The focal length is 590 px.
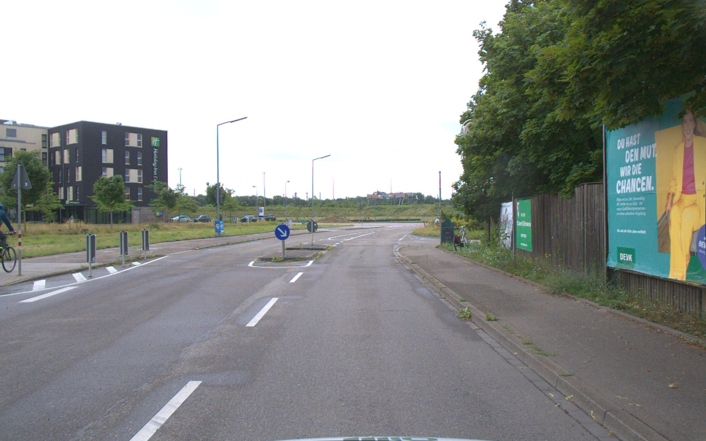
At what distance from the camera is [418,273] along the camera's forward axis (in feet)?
57.4

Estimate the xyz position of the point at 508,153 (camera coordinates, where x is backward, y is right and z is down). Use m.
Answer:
(-15.20, 3.83, -1.55)

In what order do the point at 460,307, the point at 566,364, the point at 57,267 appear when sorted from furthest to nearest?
1. the point at 57,267
2. the point at 460,307
3. the point at 566,364

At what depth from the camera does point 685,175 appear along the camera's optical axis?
329 inches

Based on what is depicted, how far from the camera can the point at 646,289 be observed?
31.1 ft

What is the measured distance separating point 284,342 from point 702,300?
5751 mm

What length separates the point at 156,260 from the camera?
2327 centimetres

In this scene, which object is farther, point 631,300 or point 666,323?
point 631,300

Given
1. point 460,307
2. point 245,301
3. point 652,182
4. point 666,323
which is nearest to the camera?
point 666,323

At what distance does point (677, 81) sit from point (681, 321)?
10.9 feet

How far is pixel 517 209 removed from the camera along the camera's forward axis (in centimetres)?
2016

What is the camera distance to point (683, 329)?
7368 millimetres

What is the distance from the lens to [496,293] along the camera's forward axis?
11.5 meters

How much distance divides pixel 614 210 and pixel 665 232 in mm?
1678

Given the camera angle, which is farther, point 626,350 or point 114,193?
point 114,193

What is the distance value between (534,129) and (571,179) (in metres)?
1.40

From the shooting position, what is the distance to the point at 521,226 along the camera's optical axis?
63.1 feet

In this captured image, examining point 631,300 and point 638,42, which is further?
point 631,300

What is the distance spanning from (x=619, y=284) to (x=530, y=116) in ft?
15.4

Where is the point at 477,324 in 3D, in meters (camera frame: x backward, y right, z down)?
(-8.90, 1.79, 1.54)

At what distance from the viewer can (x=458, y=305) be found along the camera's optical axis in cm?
1068

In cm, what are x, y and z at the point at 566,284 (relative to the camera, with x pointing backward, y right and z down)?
(-1107, 387, 121)

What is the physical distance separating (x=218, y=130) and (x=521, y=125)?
35331mm
